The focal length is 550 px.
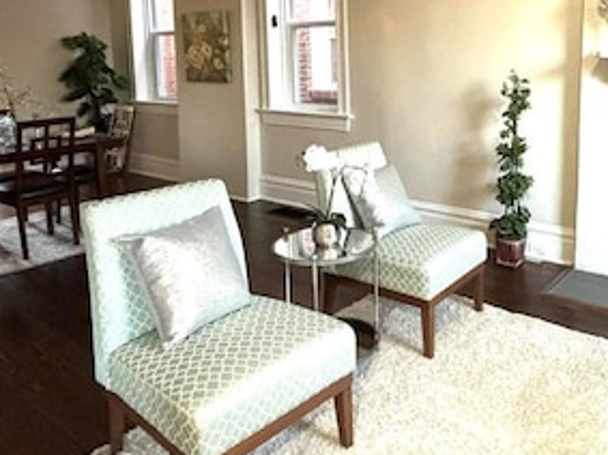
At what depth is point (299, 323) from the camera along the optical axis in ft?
6.55

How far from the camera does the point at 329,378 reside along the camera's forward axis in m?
1.97

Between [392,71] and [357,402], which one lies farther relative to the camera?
[392,71]

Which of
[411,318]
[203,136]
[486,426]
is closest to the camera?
[486,426]

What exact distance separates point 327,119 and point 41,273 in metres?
2.28

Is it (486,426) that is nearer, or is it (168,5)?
(486,426)

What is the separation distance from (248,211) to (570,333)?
3.22 metres

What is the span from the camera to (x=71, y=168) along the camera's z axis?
453cm

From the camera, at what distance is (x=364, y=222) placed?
280cm

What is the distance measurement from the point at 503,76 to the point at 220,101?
308 centimetres

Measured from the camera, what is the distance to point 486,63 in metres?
3.50

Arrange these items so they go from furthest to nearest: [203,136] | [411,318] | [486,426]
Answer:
[203,136], [411,318], [486,426]

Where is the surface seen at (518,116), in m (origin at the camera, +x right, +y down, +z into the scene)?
(1.43, -0.73, 3.42)

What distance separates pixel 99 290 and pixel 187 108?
4358mm

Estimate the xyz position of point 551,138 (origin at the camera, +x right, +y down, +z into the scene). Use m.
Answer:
(1.61, -0.57, 3.33)

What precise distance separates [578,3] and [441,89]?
1.16 metres

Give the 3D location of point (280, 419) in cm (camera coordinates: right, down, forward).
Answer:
(-4, 56, 188)

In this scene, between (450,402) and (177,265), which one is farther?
(450,402)

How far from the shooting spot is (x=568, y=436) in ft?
6.58

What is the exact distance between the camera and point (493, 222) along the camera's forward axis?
3.71m

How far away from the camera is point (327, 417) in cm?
232

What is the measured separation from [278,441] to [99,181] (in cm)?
311

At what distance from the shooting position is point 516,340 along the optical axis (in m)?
2.64
